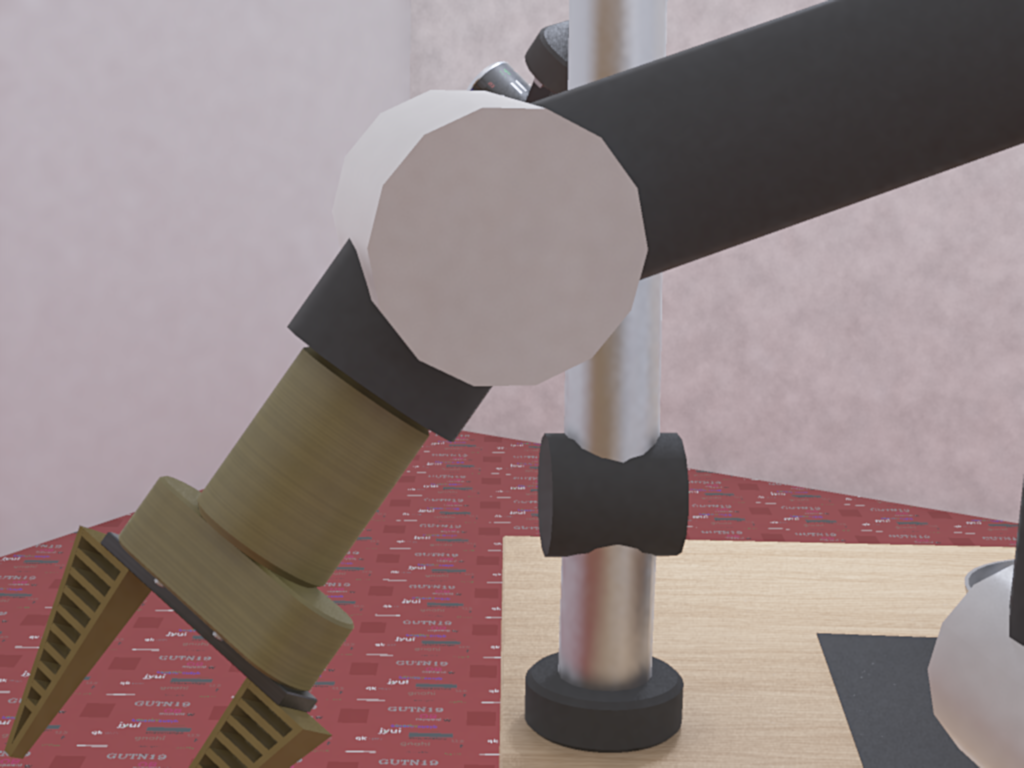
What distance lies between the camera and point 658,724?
45.31 inches

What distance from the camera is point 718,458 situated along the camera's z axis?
13.751ft

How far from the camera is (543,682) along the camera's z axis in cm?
116.9

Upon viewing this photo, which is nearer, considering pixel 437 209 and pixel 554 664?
pixel 437 209

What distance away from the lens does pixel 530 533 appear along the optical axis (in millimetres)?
3691

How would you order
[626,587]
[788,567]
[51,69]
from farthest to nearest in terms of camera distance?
1. [51,69]
2. [788,567]
3. [626,587]

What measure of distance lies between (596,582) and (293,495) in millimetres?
536

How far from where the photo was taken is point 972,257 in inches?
149.61

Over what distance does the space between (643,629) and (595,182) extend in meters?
0.598

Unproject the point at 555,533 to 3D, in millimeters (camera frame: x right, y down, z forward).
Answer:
(27, 94, 1123)

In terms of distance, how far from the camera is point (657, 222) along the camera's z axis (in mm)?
632

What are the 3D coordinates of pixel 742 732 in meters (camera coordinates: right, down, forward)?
(0.153, 0.231, 1.184)

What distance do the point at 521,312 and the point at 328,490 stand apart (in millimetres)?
94

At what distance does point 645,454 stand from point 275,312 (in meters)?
3.044

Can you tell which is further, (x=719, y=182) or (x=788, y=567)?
(x=788, y=567)

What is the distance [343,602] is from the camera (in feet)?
10.655

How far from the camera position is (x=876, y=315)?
3932mm

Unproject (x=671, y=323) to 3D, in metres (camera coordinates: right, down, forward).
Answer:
(0.374, -0.142, 4.194)

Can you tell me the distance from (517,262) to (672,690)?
24.13 inches

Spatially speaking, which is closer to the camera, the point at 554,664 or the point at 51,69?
the point at 554,664

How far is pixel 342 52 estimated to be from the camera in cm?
419.7

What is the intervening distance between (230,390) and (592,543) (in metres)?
2.949

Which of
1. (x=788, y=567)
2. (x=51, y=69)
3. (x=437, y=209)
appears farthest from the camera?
(x=51, y=69)
